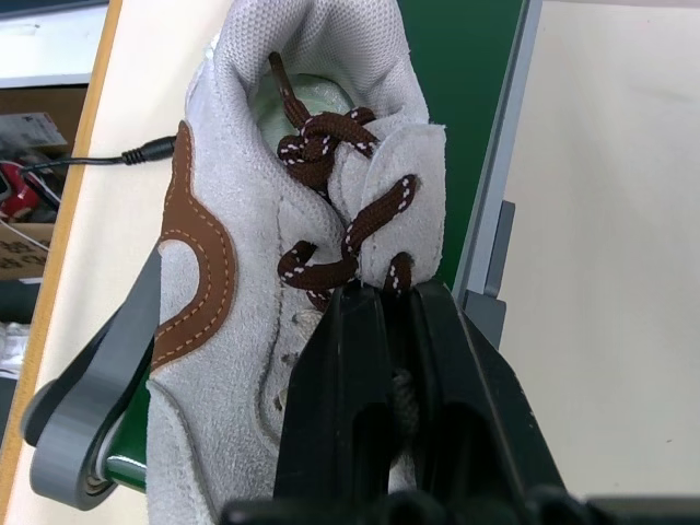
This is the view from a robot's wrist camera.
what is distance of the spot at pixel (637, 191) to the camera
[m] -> 0.225 m from the camera.
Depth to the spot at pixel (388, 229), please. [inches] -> I'd say 3.2 in.
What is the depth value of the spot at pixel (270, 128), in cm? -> It's 10.7 cm away.
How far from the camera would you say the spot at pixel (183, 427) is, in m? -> It's about 0.085 m away.
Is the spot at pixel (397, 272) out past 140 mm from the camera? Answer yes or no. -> No.
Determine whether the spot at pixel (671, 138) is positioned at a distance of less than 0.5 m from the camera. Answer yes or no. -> Yes.
